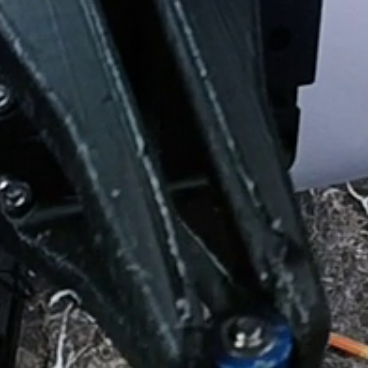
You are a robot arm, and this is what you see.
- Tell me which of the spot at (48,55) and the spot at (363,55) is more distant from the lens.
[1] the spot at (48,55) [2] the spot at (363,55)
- 2
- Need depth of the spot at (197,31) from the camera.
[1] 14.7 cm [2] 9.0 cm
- 2
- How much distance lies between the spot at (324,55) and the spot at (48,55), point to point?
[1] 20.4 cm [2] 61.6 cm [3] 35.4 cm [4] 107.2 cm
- 2
